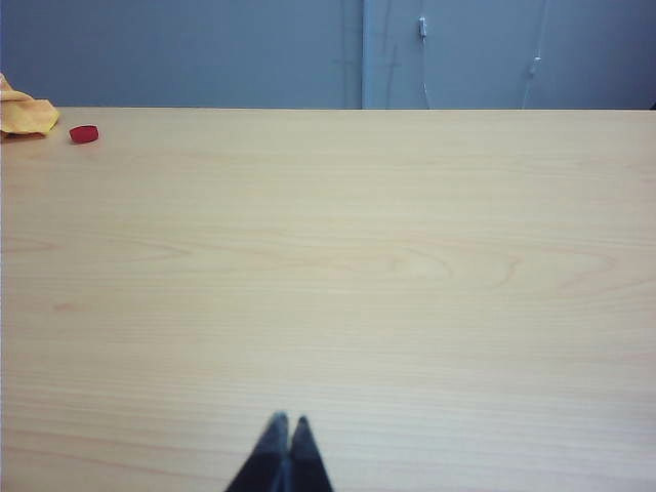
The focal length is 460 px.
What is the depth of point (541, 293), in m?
0.332
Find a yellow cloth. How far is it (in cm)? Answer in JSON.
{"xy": [23, 111], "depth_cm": 62.3}
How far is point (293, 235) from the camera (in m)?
0.404
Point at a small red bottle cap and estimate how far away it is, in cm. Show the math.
Position in the image: (85, 134)
Opposite edges: (69, 134), (98, 134)
Apparent span = 98 - 69 = 29 px
True span ~ 3.6 cm
Depth = focal length * true span / apparent span = 460 * 3.6 / 29 = 57.1 cm
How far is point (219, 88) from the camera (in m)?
1.846
